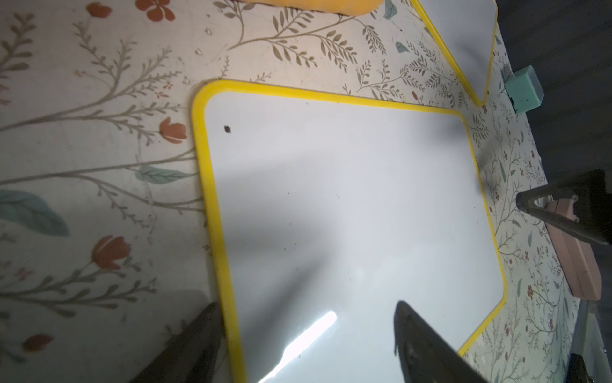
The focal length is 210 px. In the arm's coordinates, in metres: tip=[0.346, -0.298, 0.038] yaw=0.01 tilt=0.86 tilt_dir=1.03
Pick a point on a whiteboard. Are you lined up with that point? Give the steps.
Whiteboard: pixel (349, 222)
Where the gripper would land if it went straight down: (283, 301)
Gap right in the picture ≈ 0.047 m
Gap up in the picture ≈ 0.042 m
Picture right, in the arm's axes = (cos(yaw), sin(yaw)) = (cos(0.01), sin(0.01)) = (1.000, 0.010)
Picture up, in the arm's axes = (-sin(yaw), cos(yaw)) = (-0.010, 1.000)
Move = gap right × picture right + gap up × picture up = 0.047 × (1.000, 0.010) + 0.042 × (-0.010, 1.000) = (0.047, 0.042) m
Goal = tip + move = (0.346, -0.298) + (0.047, 0.042) = (0.393, -0.256) m
Distance to move = √(0.047² + 0.042²) = 0.063 m
Lined up (within 0.02 m)? 0.063 ≥ 0.02, so no
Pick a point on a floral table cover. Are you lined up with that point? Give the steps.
Floral table cover: pixel (107, 272)
Where the gripper would land if it went straight down: (283, 301)
Gap right in the picture ≈ -0.074 m
Gap up in the picture ≈ 0.018 m
Picture right, in the arm's axes = (cos(yaw), sin(yaw)) = (cos(0.01), sin(0.01)) = (1.000, 0.010)
Picture up, in the arm's axes = (-sin(yaw), cos(yaw)) = (-0.010, 1.000)
Move = gap right × picture right + gap up × picture up = -0.074 × (1.000, 0.010) + 0.018 × (-0.010, 1.000) = (-0.074, 0.017) m
Goal = tip + move = (0.346, -0.298) + (-0.074, 0.017) = (0.272, -0.281) m
Distance to move = √((-0.074)² + 0.017²) = 0.076 m
Lined up (within 0.02 m)? 0.076 ≥ 0.02, so no
